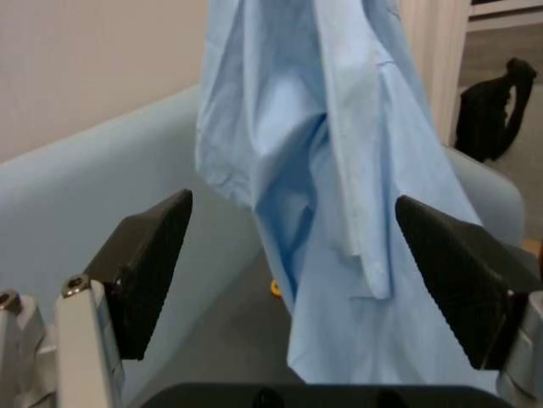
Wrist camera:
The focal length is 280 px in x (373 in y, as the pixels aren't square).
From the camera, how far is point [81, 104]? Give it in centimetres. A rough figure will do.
I'd say 57 centimetres.
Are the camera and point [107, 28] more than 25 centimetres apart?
yes
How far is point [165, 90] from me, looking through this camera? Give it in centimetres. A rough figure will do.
Estimated at 71 centimetres.
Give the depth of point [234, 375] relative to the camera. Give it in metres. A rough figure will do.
I'd say 0.51 metres.
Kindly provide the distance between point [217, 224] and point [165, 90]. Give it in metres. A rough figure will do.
I'd say 0.29 metres.
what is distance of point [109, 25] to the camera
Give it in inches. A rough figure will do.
23 inches from the camera.
